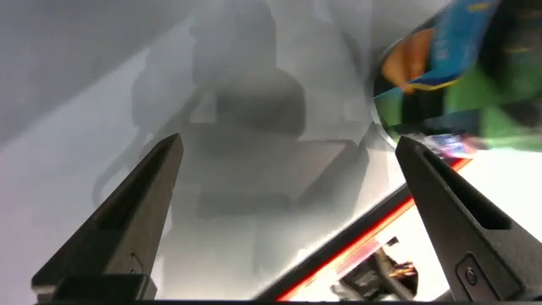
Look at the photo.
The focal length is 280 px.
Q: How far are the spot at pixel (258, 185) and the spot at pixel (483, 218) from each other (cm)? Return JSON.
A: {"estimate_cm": 9.8}
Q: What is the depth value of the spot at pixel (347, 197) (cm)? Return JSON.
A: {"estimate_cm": 15.5}
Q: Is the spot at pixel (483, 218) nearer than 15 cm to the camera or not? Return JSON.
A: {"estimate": true}
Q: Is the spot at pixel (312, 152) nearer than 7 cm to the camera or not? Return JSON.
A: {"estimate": false}
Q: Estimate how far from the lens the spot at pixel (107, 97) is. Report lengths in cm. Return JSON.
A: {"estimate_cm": 14.5}
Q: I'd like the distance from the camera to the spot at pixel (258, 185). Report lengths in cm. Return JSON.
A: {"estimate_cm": 15.1}
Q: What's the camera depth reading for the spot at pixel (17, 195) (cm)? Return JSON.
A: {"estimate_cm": 14.2}
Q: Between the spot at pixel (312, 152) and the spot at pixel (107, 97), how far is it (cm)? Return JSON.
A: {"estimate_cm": 11.3}
